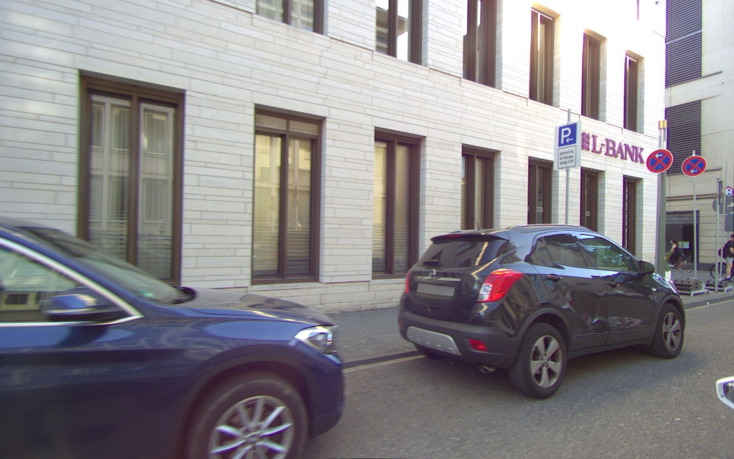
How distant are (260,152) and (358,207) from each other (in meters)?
2.09

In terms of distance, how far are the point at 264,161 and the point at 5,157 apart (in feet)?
11.4

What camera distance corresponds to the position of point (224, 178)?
6.18 m

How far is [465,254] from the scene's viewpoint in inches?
152

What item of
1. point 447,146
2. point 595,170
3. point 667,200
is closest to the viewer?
point 447,146

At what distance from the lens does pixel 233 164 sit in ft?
20.5

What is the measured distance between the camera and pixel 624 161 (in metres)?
12.7

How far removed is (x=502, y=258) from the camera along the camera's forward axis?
368 centimetres

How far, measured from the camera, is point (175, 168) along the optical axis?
19.7ft

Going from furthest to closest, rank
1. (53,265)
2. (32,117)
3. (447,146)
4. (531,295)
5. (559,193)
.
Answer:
1. (559,193)
2. (447,146)
3. (32,117)
4. (531,295)
5. (53,265)

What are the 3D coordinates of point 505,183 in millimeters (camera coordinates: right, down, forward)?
(3499, -1209, 9686)

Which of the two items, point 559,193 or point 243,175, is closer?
point 243,175

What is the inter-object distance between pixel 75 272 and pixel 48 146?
4.49 m

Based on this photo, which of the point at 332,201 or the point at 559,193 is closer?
the point at 332,201

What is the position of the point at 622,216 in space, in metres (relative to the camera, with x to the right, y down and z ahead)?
(8.86, -0.54, 13.20)

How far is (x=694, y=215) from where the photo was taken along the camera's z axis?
73.6 feet

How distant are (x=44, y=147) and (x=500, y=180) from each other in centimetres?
893

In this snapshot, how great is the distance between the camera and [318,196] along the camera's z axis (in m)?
7.23

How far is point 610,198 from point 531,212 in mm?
3646

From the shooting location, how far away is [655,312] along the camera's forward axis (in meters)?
4.77

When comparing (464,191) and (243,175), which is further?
(464,191)

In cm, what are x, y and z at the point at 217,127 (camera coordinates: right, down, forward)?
(-248, -164, 611)

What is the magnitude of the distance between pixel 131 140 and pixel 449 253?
501 centimetres
